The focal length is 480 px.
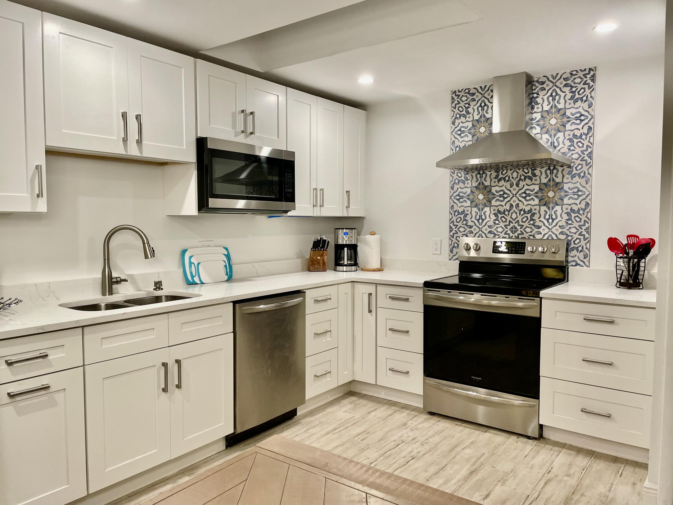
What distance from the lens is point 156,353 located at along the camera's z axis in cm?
233

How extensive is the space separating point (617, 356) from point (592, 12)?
178 cm

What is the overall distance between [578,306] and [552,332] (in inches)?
8.4

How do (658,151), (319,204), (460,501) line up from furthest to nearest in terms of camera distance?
(319,204) → (658,151) → (460,501)

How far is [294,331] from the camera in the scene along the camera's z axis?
122 inches

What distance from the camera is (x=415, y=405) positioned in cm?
349

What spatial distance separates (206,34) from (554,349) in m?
2.66

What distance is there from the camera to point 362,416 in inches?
130

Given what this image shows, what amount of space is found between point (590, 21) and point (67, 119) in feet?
8.61

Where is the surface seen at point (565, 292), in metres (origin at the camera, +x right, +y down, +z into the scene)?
(1.33, 0.23, 2.81)

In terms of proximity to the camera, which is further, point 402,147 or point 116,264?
point 402,147

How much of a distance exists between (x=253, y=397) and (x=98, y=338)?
3.42ft

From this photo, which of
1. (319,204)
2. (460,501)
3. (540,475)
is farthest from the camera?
(319,204)

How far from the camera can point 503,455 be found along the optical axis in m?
2.72

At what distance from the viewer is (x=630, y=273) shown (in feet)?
9.59

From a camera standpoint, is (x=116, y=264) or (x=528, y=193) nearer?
(x=116, y=264)

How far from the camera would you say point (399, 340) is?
3465 millimetres

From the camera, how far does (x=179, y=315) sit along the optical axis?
2432 mm

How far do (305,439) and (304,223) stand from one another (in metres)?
1.85

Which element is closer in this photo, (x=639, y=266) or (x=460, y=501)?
(x=460, y=501)

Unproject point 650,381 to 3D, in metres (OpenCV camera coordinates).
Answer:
(1.65, 0.68, 2.55)

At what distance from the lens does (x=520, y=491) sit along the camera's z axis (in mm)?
2357

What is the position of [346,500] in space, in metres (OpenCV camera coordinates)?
(0.02, 0.61, 1.20)
